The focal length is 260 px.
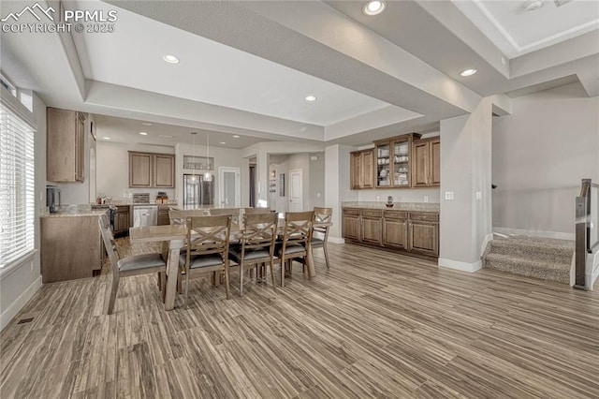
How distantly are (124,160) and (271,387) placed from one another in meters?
8.15

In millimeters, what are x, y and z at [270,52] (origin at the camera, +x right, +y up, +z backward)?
(-266, 1321, -2357)

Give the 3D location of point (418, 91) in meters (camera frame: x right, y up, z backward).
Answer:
(1.42, 1.28, -3.11)

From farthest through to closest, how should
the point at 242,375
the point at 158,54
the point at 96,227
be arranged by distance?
the point at 96,227
the point at 158,54
the point at 242,375

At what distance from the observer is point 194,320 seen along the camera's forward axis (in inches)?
98.4

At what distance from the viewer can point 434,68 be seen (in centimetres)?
321

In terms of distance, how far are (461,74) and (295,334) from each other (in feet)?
11.9

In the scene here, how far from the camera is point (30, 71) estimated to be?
266cm

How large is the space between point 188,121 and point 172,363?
3712 millimetres

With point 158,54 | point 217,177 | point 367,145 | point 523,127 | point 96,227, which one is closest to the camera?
point 158,54

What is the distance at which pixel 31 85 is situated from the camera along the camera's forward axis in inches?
117

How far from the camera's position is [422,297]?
10.2 feet

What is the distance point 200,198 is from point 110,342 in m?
6.38

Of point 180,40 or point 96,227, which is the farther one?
point 96,227

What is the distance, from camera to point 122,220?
23.5 feet

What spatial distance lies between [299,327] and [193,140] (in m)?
6.50

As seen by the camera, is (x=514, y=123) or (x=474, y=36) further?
(x=514, y=123)

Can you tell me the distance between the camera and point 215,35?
210 cm

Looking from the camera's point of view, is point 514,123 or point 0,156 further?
point 514,123

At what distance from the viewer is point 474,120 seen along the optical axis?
162 inches

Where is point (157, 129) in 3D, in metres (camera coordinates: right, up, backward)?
(-3.30, 1.62, -6.07)

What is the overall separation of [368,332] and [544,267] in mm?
3193

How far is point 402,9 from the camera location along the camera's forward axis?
2135mm
